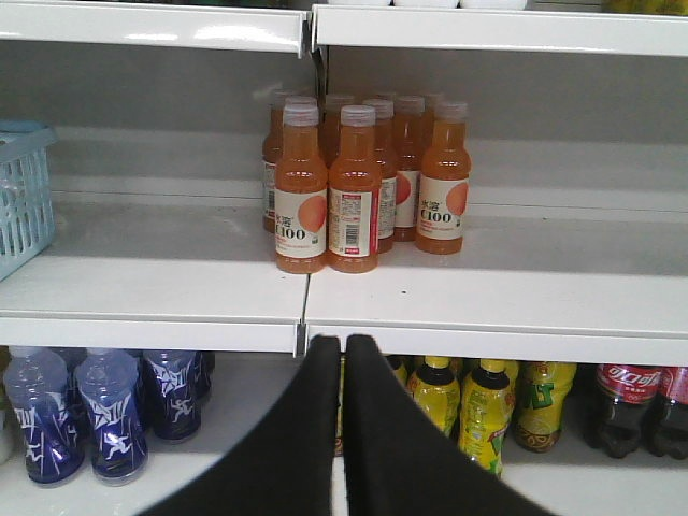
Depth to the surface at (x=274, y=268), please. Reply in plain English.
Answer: Around 65.9 centimetres.
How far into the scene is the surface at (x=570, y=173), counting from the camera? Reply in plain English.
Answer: I'd estimate 83.3 centimetres.
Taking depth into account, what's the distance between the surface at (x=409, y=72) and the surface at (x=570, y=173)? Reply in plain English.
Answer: Roughly 29.8 centimetres.
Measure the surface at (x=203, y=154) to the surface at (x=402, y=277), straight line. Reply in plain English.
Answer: 38.6 centimetres or so.
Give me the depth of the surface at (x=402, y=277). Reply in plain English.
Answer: About 64.5 centimetres from the camera.
